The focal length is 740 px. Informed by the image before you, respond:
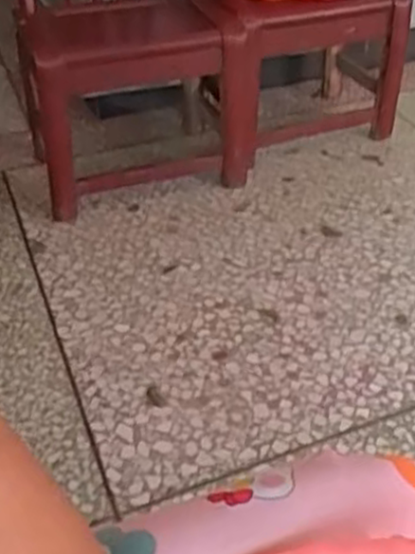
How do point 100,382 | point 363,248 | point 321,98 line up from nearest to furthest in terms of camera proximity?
point 100,382
point 363,248
point 321,98

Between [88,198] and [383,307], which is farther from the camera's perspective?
[88,198]

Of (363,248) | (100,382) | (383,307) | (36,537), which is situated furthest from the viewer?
(363,248)

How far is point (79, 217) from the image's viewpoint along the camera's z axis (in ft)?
4.768

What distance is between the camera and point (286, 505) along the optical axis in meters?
0.378

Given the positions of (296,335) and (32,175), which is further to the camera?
(32,175)

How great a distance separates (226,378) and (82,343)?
0.229m

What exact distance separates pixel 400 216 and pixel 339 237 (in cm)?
13.5

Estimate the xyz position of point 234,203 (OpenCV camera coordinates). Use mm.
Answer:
(53, -145, 1459)

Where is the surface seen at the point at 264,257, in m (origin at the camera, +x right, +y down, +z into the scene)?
(0.101, -0.035, 1.308)

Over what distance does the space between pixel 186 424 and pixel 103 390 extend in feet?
0.449

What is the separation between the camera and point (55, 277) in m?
1.268

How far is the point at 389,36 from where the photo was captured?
1.601 metres

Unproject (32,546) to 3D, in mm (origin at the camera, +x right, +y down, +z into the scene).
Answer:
(-75, 115, 335)

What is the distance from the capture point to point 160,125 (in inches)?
68.26

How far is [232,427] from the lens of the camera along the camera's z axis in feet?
3.322

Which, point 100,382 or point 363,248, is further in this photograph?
point 363,248

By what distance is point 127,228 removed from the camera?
142.5cm

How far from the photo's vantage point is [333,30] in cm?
146.7

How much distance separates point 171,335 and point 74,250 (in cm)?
27.8

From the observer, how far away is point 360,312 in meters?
1.192

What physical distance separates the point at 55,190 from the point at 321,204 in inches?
20.05

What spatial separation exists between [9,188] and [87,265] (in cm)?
31.8
